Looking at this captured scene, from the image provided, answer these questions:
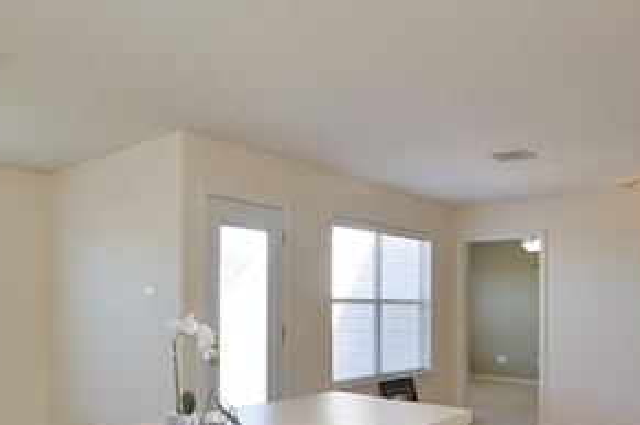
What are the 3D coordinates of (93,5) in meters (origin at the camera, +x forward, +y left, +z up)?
(2.35, 0.93, 0.81)

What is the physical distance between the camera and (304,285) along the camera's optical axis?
4781 mm

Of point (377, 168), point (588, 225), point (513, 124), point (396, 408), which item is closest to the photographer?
point (396, 408)

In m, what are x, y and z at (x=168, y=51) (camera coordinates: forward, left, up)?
(2.77, 0.74, 0.73)

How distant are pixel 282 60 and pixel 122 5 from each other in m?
0.84

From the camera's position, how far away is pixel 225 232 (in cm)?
415

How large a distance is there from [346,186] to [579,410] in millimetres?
3430

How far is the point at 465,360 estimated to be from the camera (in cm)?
688

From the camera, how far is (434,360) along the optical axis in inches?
258

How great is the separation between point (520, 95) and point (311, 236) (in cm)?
203

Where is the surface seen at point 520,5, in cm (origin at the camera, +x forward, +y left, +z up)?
(254, -76, 78)

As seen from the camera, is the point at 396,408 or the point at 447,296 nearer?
the point at 396,408

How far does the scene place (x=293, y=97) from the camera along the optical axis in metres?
3.44

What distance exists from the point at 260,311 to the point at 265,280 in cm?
25

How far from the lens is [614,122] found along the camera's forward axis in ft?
13.4

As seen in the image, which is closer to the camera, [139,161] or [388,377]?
[139,161]

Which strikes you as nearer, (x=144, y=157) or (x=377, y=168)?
(x=144, y=157)

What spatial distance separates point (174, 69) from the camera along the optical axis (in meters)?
2.96

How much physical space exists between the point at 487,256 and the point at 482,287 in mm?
582

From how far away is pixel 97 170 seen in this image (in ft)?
14.9

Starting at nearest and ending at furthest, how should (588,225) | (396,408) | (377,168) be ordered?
1. (396,408)
2. (377,168)
3. (588,225)

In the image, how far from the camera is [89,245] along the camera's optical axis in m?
4.51

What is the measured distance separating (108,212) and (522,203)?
4.58 m
